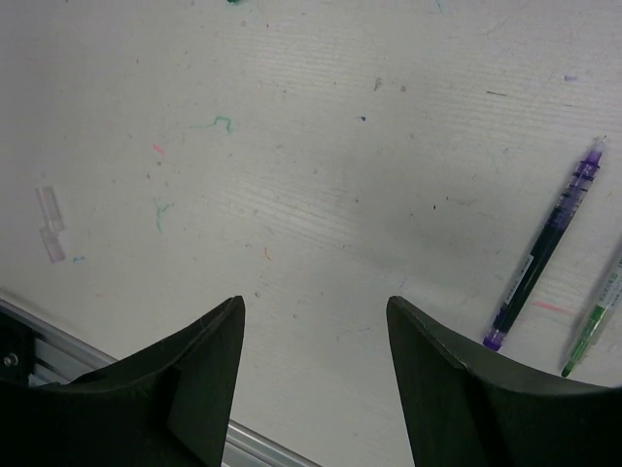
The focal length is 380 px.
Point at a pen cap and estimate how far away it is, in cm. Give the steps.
Location: (46, 197)
Edge pixels: (43, 187), (56, 231)
Apparent size = √((56 - 43)² + (231 - 187)²) = 46 px
Real size ≈ 4.1 cm
Depth = focal length · real size / apparent size = 380 · 4.1 / 46 = 33.9 cm
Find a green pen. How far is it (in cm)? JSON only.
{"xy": [601, 308], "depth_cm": 19.1}
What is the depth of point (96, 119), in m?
0.300
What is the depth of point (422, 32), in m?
0.202
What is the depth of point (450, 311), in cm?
22.5
